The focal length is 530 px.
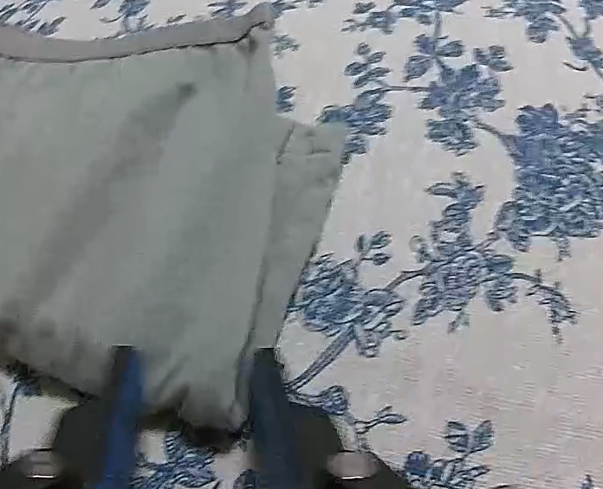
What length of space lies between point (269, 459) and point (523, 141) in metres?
0.14

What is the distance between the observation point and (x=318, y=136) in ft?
0.60

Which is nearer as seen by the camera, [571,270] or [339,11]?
[571,270]

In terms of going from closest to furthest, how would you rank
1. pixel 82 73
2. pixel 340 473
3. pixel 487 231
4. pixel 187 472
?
pixel 340 473 → pixel 187 472 → pixel 487 231 → pixel 82 73

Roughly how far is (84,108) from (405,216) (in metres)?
0.12

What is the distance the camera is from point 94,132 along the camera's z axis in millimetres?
176

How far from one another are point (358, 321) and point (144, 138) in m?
0.09

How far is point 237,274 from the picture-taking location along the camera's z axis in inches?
5.75

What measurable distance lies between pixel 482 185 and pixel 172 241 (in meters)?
0.10

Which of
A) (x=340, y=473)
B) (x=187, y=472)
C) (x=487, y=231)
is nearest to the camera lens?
(x=340, y=473)

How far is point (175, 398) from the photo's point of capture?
0.412 feet

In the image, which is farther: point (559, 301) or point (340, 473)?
point (559, 301)

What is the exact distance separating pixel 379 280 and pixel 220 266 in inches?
1.74

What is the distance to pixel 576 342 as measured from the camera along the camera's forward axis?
136 mm

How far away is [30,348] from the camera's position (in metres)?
0.14

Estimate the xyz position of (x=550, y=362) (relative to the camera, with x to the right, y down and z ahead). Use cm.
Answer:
(6.7, 3.1, 13.4)

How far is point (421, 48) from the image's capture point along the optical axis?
0.22 m

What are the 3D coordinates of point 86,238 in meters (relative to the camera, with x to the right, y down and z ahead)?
(-0.063, -0.002, 0.153)

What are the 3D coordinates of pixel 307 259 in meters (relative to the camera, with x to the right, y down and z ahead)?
(0.002, 0.004, 0.157)

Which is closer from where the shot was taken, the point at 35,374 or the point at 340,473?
the point at 340,473

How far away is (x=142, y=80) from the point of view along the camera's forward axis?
193 mm

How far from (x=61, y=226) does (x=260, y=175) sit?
0.205 feet

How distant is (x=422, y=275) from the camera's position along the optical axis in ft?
0.50
